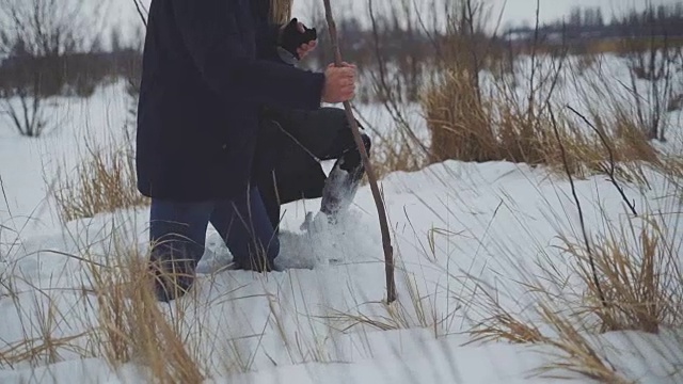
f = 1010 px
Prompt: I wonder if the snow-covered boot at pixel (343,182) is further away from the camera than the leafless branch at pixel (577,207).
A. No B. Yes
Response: B

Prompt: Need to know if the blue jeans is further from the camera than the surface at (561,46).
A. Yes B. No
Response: B

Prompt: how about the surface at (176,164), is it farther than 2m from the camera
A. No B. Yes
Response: B

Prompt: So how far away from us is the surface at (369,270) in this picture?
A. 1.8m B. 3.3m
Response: B

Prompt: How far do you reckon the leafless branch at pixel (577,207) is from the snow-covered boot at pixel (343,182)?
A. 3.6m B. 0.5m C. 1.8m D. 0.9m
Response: D

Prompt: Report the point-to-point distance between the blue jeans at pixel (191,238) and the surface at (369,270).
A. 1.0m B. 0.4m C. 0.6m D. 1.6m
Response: C

